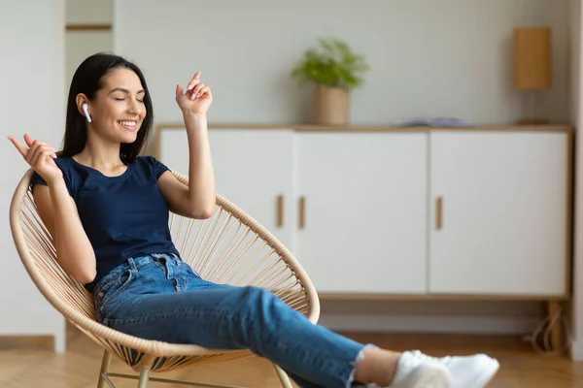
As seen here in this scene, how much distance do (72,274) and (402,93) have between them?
7.56ft

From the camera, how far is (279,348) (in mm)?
1715

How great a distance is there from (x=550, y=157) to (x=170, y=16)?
176 cm

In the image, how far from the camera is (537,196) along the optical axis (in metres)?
3.61

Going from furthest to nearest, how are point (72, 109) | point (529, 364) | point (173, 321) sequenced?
point (529, 364), point (72, 109), point (173, 321)

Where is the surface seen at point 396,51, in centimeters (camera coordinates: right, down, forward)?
(47, -63, 399)

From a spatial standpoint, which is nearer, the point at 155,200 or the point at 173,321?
the point at 173,321

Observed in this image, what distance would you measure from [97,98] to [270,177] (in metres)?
1.54

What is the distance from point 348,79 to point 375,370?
2323mm

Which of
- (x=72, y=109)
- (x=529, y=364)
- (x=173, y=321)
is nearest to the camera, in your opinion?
(x=173, y=321)

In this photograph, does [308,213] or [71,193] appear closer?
[71,193]

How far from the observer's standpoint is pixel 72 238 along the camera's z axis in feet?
6.48

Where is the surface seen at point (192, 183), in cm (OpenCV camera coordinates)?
(-25, -3, 226)

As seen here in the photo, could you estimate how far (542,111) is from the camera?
394cm

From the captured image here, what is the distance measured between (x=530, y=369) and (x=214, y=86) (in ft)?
5.94

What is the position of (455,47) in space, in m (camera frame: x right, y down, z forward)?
(0.72, -0.65, 3.97)

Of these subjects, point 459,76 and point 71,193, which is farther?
point 459,76

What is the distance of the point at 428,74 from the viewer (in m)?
3.99

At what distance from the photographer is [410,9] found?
3979mm

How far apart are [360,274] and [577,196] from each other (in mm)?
909

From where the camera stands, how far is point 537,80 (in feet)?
12.5

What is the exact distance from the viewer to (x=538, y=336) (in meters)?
3.94

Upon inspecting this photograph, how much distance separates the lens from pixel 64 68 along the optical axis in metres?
3.54
